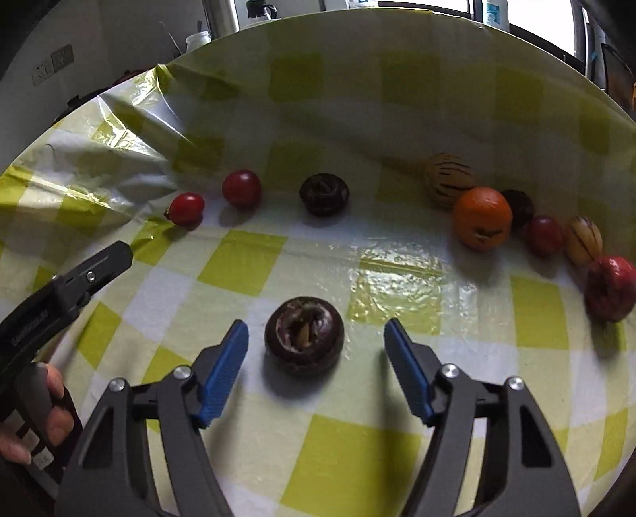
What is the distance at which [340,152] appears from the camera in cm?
21.8

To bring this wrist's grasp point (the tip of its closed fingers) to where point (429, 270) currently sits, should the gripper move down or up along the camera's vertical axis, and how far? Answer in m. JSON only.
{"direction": "up", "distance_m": 0.031}

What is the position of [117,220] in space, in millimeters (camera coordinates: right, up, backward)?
(-215, 45, -195)

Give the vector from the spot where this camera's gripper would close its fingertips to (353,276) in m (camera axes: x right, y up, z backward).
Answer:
(0.022, 0.027, -0.024)

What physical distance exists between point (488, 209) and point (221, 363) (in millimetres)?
170

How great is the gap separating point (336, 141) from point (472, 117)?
0.14 m

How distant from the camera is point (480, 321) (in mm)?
121

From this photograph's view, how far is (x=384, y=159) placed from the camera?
0.21 metres

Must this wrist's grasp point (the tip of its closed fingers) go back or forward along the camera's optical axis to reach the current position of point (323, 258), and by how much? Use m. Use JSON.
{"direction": "forward", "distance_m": 0.037}

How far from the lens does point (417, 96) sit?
17.0cm

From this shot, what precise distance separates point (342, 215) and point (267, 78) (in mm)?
170

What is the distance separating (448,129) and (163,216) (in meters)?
0.30

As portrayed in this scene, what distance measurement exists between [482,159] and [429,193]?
0.241 feet

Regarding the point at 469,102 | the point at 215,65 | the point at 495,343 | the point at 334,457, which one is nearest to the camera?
the point at 334,457

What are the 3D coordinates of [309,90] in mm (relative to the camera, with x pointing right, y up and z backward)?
(-7, 167, -196)

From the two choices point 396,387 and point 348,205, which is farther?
point 348,205

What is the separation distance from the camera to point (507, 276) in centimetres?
13.5

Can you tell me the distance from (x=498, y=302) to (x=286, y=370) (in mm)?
137

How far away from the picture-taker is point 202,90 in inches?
8.74

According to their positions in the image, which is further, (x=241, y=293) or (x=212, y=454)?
(x=241, y=293)

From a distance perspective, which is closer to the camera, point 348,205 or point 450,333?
point 450,333

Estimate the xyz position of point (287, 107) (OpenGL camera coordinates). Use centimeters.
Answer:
(-3.0, 15.7, -21.1)

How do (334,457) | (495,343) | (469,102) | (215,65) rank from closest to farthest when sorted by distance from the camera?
1. (334,457)
2. (495,343)
3. (469,102)
4. (215,65)

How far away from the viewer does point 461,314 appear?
0.13 metres

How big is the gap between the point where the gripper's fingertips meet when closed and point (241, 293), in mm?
59

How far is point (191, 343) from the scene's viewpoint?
135 millimetres

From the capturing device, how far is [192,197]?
199mm
